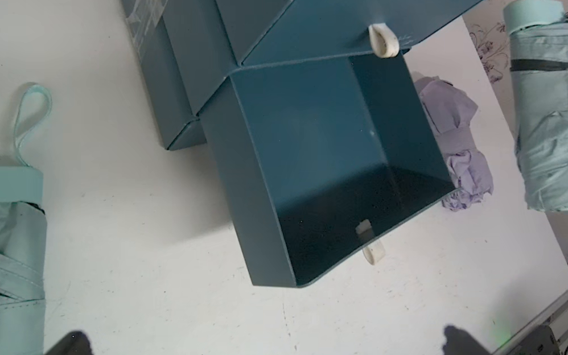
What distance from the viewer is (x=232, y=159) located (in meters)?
0.260

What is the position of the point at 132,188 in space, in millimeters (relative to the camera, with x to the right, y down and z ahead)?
(-131, 7, 328)

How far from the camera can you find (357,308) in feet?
1.405

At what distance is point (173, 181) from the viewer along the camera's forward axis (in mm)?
349

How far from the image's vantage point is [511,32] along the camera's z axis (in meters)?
0.302

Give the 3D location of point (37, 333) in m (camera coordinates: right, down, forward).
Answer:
(-0.159, 0.092, 0.253)

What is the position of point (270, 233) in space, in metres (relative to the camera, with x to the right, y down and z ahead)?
(-0.009, 0.032, 0.245)

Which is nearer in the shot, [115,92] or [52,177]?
[52,177]

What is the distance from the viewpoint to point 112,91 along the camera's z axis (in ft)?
1.104

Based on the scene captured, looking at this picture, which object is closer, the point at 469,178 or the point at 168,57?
the point at 168,57

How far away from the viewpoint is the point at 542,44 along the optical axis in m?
0.285

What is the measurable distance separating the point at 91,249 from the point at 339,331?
9.88 inches

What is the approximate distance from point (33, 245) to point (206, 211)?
5.51 inches

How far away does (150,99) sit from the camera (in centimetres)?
34.1

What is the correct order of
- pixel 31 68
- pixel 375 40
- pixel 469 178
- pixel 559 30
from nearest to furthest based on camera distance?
pixel 375 40, pixel 559 30, pixel 31 68, pixel 469 178

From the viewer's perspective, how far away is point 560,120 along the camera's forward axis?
0.941 ft

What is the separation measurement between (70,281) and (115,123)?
12.4cm

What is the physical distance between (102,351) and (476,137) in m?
0.617

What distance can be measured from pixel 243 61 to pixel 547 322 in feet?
2.057

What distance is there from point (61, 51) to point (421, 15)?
0.297m

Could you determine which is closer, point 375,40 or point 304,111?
point 375,40

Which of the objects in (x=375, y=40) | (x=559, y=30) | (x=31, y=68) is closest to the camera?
(x=375, y=40)

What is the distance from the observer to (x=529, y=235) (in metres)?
0.663
